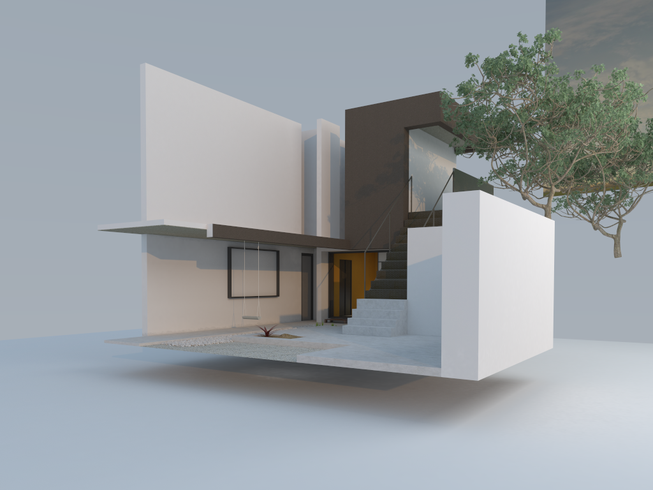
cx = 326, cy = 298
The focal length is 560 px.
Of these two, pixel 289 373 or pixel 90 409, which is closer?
pixel 90 409

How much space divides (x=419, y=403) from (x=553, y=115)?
6.88m

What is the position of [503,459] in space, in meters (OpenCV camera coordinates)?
(1.86, 1.70, 5.92)

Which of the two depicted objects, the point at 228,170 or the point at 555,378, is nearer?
the point at 555,378

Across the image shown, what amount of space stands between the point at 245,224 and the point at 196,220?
168cm

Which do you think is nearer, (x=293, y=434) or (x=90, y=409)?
(x=293, y=434)

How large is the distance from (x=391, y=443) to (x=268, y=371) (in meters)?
5.52

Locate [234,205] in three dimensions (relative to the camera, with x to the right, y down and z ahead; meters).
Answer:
(-2.33, -2.36, 14.26)

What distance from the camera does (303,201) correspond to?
685 inches

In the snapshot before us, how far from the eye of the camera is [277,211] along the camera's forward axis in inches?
618

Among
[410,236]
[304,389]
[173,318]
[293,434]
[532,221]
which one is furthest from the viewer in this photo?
[173,318]

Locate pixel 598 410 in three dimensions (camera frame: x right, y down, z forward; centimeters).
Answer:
(396, 163, 820)

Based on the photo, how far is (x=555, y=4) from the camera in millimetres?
23667

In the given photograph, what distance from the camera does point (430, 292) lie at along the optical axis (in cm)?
1164

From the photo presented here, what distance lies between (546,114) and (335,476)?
434 inches

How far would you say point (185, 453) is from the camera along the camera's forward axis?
241 inches

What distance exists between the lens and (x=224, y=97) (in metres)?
13.9

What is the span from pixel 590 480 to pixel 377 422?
9.27 feet

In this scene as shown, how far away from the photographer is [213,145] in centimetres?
1361

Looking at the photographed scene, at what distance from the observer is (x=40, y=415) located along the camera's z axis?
7863mm

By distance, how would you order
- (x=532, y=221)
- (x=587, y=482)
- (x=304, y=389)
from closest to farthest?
(x=587, y=482), (x=532, y=221), (x=304, y=389)

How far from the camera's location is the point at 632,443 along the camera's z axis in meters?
6.52

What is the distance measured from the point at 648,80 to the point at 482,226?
18975mm
